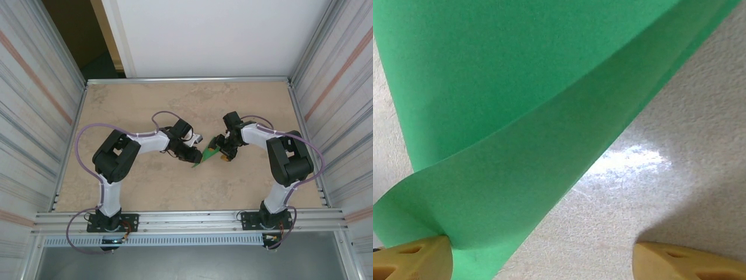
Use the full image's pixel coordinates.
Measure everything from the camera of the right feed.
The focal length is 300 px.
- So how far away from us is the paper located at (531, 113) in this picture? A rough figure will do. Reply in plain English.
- Seen from the camera, the paper located at (531, 113) lies at a depth of 7cm.
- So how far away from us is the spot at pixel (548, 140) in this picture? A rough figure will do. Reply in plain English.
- Seen from the camera, the spot at pixel (548, 140) lies at a depth of 7cm.
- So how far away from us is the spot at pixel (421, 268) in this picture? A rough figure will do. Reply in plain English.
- Seen from the camera, the spot at pixel (421, 268) lies at a depth of 7cm.
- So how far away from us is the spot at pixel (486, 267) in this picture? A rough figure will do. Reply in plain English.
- Seen from the camera, the spot at pixel (486, 267) lies at a depth of 12cm.
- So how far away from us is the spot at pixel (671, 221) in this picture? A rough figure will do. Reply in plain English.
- Seen from the camera, the spot at pixel (671, 221) lies at a depth of 8cm.
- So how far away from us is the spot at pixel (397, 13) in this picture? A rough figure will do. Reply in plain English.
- Seen from the camera, the spot at pixel (397, 13) lies at a depth of 7cm.
